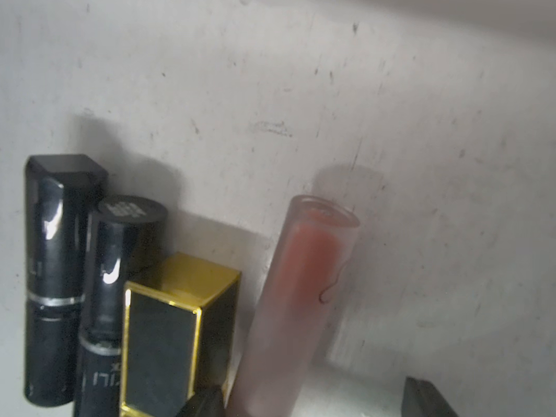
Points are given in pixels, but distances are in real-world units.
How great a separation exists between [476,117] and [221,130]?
6.5cm

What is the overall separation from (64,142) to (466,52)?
119 mm

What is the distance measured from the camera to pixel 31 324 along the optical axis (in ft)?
0.36

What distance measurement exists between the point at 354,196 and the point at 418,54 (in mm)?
36

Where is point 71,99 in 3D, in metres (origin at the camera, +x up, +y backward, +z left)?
(0.032, -0.110, 0.064)

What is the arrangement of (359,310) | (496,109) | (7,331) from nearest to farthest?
(496,109) < (359,310) < (7,331)

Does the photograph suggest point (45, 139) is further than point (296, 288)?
Yes

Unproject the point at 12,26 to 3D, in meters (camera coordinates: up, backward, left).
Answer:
(0.053, -0.111, 0.083)

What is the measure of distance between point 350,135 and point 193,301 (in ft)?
0.19

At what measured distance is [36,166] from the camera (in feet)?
0.32

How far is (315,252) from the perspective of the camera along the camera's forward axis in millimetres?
83

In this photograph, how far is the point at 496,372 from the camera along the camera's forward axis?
9.2cm

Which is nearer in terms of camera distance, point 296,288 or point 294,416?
point 296,288

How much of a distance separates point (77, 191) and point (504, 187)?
112 mm

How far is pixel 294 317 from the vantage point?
0.286 ft

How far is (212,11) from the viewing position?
92mm

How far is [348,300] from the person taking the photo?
0.10 meters

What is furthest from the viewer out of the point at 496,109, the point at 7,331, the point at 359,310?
the point at 7,331

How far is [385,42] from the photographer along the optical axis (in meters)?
0.08

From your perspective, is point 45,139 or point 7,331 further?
point 7,331

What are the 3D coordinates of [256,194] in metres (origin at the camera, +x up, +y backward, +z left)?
(0.004, -0.101, 0.006)

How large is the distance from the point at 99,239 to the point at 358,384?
0.274ft

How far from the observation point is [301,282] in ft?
0.28
